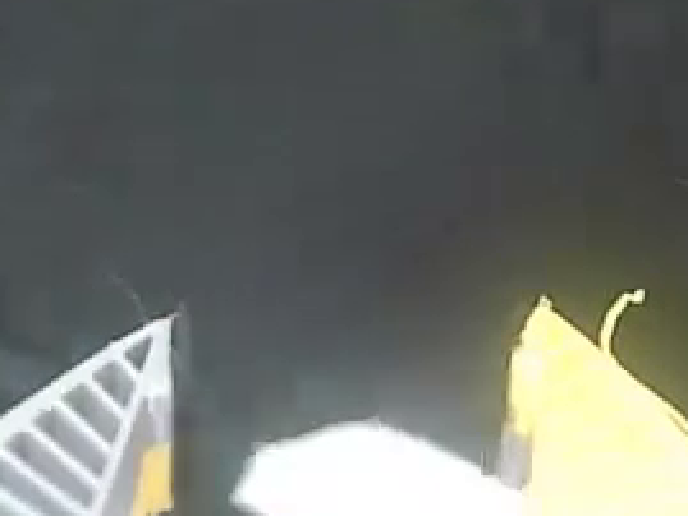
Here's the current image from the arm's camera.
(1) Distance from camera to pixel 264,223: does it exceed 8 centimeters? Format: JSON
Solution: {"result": true}
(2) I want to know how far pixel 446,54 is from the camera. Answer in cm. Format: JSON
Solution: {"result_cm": 20.2}
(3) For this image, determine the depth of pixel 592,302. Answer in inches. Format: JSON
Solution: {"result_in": 8.2}
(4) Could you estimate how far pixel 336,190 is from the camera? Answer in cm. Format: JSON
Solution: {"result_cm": 19.8}
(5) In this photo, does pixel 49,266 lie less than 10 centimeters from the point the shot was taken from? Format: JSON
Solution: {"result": false}
